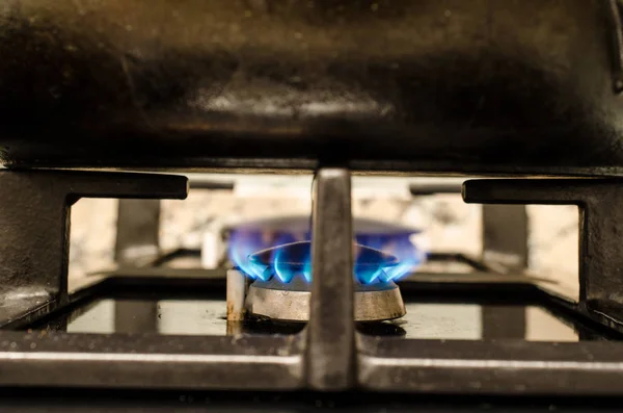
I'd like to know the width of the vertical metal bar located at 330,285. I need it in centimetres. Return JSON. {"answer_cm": 1.1}
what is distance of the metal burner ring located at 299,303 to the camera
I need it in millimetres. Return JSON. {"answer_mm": 277}
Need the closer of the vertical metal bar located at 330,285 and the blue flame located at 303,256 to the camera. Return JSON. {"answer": "vertical metal bar"}
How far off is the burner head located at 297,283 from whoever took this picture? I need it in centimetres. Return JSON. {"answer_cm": 28.5}
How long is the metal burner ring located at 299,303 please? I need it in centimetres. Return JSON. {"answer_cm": 5.2}
